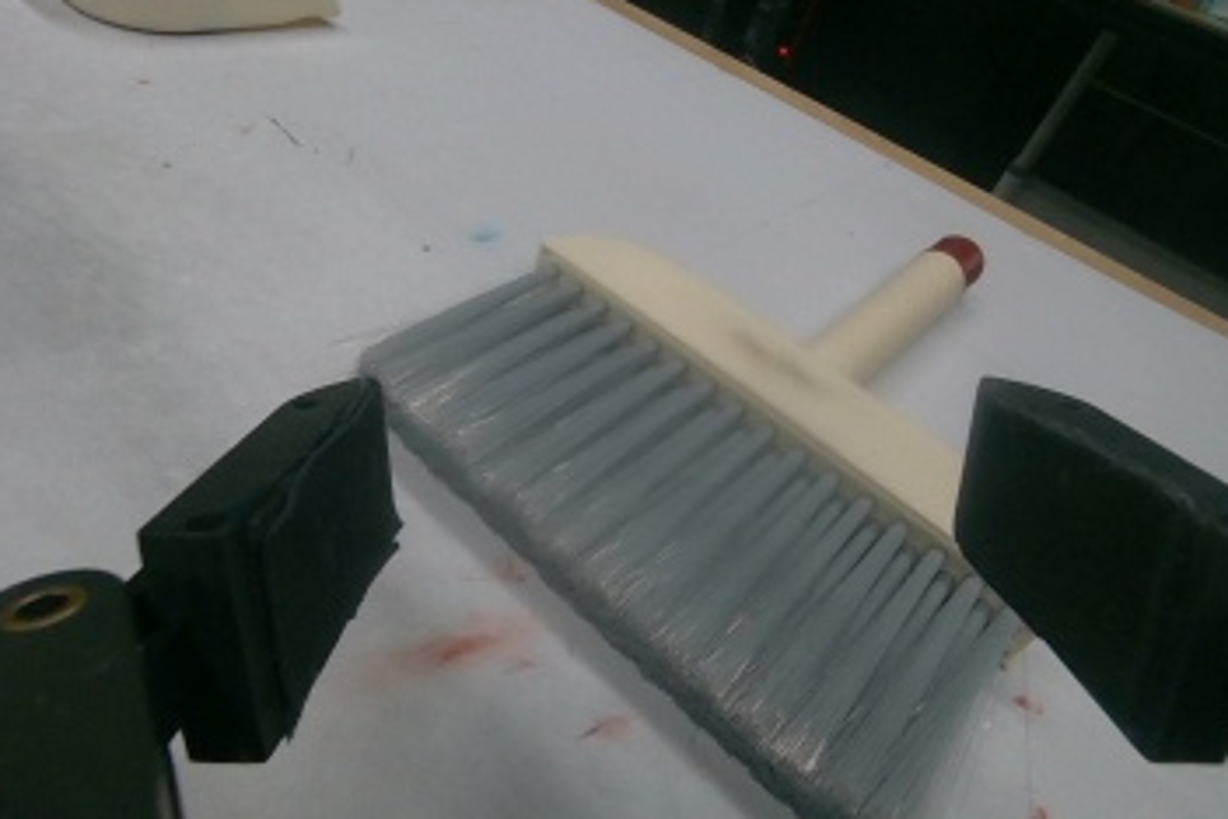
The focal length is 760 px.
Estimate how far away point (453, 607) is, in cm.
15.3
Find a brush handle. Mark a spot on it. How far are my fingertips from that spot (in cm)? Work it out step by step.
Where the fingertips would meet: pixel (674, 443), depth ≈ 11.2 cm
Brush handle: pixel (858, 341), depth ≈ 23.9 cm
Forward = object depth - fingertip depth = 23.9 - 11.2 = 12.7 cm
Right of the fingertips ≈ 6.8 cm
Down from the fingertips ≈ -2.5 cm
Straight-line distance = √(forward² + right² + down²) = √(12.7² + 6.8² + (-2.5)²) = 14.6 cm
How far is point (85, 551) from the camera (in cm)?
14.1
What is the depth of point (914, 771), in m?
0.14
